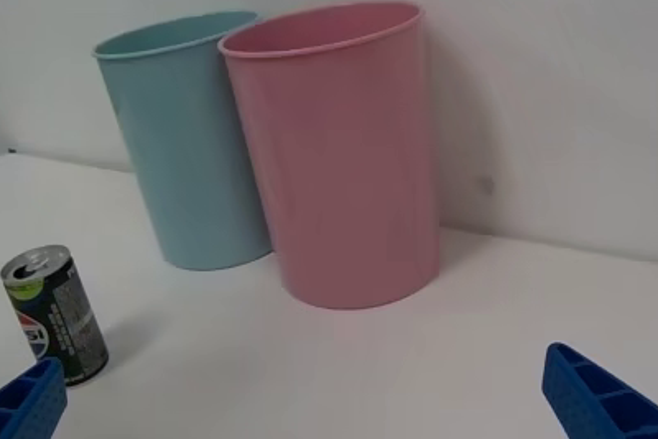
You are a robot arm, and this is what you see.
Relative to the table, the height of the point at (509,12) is 204 mm.
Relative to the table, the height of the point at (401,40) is 210 mm.
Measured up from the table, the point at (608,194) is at 53 mm.
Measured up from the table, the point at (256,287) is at 0 mm.
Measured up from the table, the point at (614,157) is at 86 mm.
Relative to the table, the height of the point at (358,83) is 190 mm.
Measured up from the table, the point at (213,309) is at 0 mm.
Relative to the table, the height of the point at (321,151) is 143 mm.
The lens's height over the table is 317 mm.
